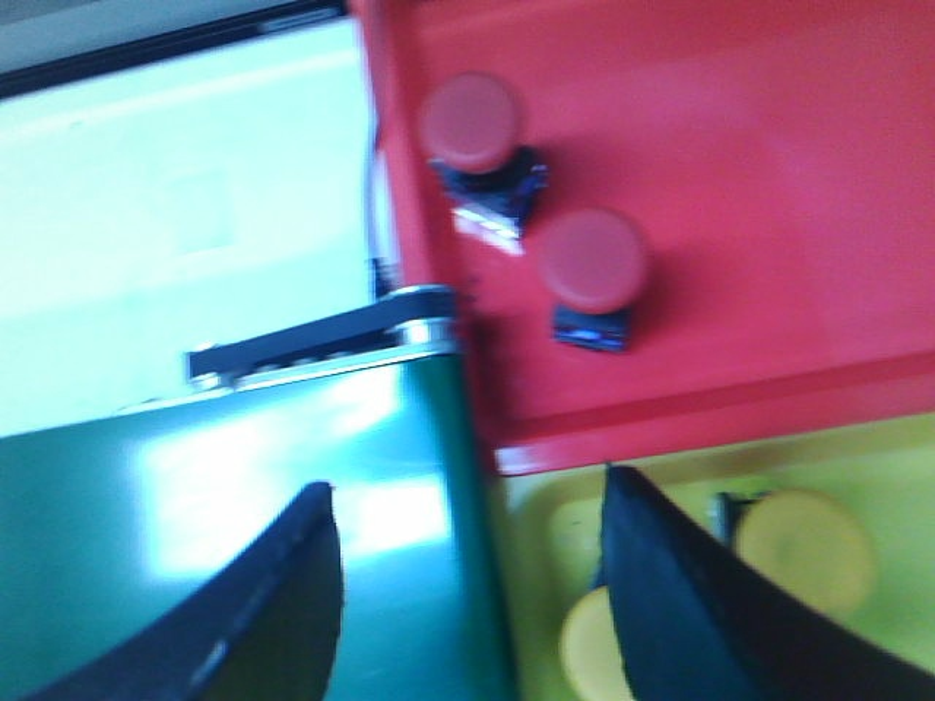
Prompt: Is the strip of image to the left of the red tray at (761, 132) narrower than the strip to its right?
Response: no

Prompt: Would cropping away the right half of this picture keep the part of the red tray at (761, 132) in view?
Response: no

